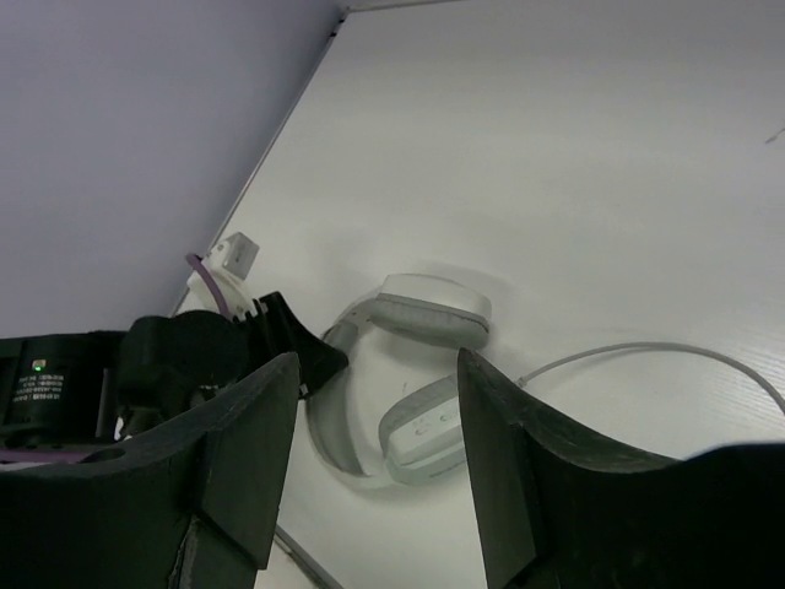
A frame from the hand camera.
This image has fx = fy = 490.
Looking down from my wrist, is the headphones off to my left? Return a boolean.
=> false
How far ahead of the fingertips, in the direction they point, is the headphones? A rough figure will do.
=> That'd be 17 centimeters.
